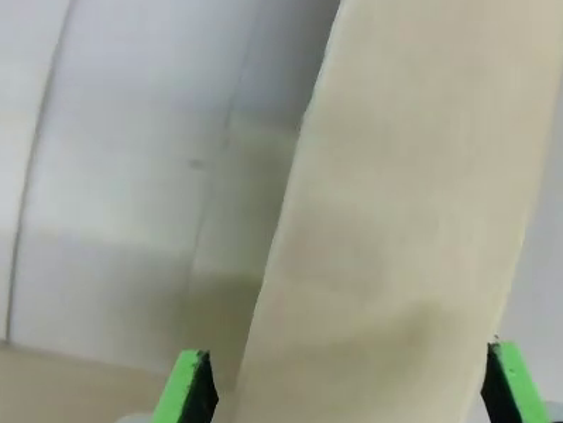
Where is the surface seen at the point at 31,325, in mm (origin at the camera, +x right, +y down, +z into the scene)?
(-143, 64, 264)

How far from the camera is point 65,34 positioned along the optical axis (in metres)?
0.250

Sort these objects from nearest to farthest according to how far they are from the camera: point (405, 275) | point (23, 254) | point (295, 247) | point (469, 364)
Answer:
1. point (295, 247)
2. point (405, 275)
3. point (469, 364)
4. point (23, 254)

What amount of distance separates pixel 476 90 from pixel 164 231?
0.585ft

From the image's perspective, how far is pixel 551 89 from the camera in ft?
0.616

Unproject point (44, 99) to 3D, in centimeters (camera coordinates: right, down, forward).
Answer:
(-12.8, -6.0, 25.2)

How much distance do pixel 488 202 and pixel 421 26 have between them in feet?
0.236

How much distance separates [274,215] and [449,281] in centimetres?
12.6

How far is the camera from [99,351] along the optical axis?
0.274m

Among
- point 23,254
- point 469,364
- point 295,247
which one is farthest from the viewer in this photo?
point 23,254

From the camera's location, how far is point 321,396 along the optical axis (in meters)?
0.157

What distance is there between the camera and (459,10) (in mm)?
152

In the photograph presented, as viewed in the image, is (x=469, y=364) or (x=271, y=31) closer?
(x=469, y=364)

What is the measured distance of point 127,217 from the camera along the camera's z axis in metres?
0.269

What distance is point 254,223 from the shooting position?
0.282 m

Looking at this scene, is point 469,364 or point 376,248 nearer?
point 376,248

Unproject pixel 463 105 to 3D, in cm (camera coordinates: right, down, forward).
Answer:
(6.0, -3.6, 16.1)

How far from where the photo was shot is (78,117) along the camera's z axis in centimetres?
25.7

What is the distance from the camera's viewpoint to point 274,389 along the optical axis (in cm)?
14.6

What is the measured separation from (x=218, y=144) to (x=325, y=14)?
0.312ft

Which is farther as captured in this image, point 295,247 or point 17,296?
point 17,296

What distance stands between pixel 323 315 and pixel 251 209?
13.7 cm

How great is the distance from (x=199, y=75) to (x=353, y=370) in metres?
0.177
